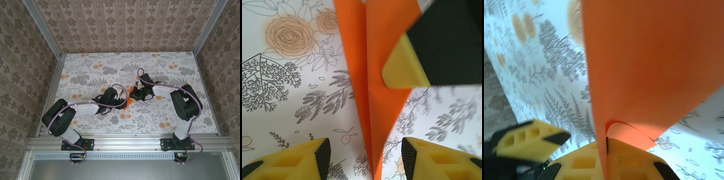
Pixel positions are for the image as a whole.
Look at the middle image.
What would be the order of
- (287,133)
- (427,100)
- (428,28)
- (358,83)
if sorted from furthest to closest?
(427,100) → (358,83) → (287,133) → (428,28)

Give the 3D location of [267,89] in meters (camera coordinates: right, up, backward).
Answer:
(-0.076, 0.001, -0.114)

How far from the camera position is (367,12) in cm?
13.9

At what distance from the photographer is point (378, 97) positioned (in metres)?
0.120

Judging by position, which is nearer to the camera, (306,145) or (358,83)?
(306,145)

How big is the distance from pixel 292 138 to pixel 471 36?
0.131m

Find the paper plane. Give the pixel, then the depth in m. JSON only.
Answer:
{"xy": [379, 112], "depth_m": 0.120}

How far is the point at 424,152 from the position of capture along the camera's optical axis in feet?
0.224

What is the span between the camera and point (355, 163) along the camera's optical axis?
0.416ft

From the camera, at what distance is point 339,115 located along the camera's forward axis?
0.131 metres

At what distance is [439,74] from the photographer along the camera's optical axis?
78 mm

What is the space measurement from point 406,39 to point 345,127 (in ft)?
0.288

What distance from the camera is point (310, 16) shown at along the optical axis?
0.142 meters

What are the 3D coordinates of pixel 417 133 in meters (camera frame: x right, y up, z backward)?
(0.059, -0.047, -0.158)

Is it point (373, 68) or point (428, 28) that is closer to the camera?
point (428, 28)

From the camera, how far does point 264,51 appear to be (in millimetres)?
120

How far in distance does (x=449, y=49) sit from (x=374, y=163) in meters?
0.104

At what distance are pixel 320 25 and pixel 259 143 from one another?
0.375ft
